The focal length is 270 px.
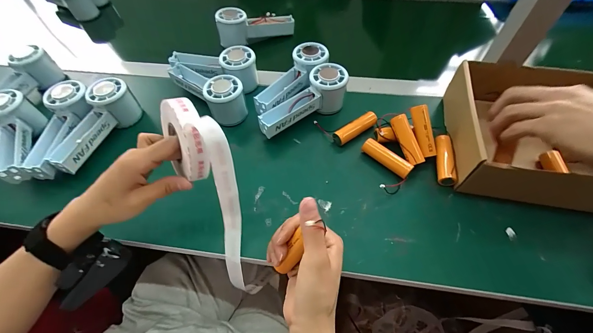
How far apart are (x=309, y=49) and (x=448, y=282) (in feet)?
1.256

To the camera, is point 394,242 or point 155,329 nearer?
point 394,242

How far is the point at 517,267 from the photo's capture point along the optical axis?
11.90 inches

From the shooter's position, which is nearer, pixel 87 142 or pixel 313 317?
pixel 313 317

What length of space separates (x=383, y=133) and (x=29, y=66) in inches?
23.33

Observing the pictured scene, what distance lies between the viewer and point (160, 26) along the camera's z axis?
32.88 inches

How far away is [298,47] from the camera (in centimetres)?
44.4

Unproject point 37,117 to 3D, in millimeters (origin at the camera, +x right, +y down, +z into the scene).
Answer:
(-409, -78, 425)

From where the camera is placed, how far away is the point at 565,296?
285mm

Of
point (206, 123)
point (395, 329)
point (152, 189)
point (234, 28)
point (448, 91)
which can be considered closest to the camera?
point (206, 123)

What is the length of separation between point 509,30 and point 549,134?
0.570 feet

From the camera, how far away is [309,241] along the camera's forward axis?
0.221 meters

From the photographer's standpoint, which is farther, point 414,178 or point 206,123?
point 414,178

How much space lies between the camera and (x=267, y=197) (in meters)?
0.361

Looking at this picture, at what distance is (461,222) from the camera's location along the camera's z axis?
0.332 metres

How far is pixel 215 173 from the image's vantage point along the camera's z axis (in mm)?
254

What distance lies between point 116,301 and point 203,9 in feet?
2.432

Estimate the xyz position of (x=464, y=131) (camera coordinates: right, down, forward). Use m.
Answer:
(0.216, -0.046, 0.346)

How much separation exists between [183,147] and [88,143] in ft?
0.780

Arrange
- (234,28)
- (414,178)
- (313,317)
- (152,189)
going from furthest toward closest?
1. (234,28)
2. (414,178)
3. (152,189)
4. (313,317)

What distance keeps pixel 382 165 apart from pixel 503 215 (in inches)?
6.15

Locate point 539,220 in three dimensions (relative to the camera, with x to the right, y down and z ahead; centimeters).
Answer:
(29.9, 6.7, 33.2)

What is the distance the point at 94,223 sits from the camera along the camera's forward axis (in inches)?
10.23
